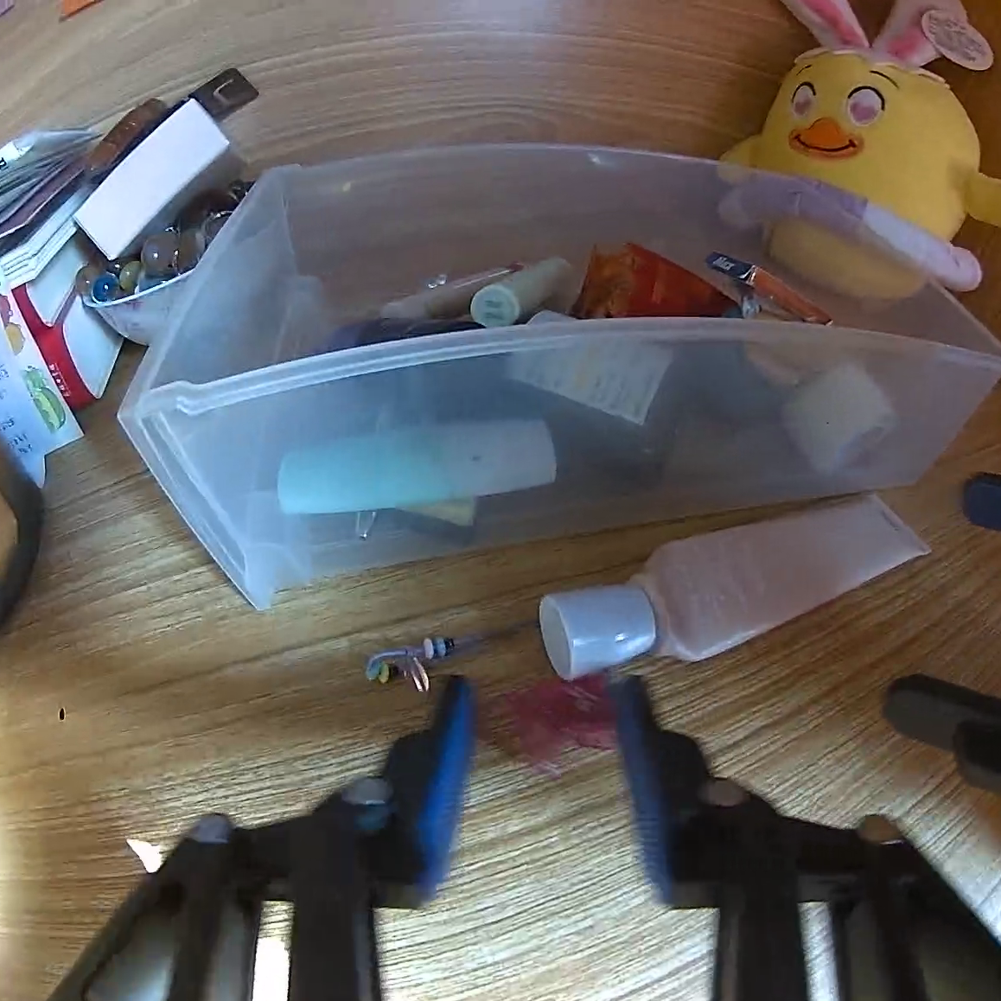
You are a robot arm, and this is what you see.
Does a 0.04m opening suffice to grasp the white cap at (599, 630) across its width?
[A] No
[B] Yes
B
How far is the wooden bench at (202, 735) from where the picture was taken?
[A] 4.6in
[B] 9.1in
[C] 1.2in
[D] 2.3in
A
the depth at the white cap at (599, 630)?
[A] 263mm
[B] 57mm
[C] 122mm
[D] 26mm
C
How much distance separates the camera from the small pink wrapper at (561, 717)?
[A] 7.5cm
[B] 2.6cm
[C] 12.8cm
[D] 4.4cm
C
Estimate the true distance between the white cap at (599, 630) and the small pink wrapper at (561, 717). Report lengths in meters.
0.025m
